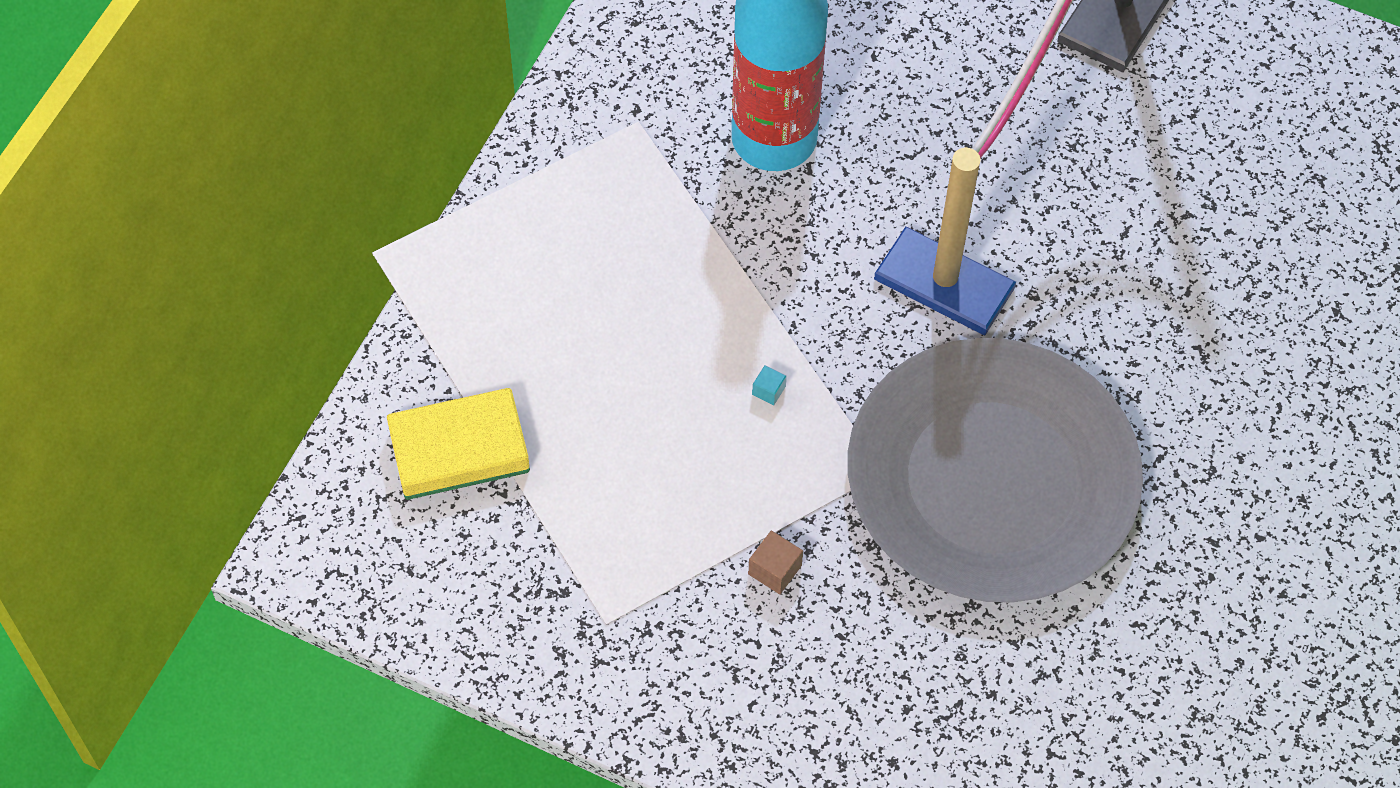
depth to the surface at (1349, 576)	6.8 ft
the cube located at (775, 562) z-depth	6.7 ft
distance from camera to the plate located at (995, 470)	6.9 ft
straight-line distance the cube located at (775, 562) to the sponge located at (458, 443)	0.9 ft
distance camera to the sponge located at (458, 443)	6.8 ft
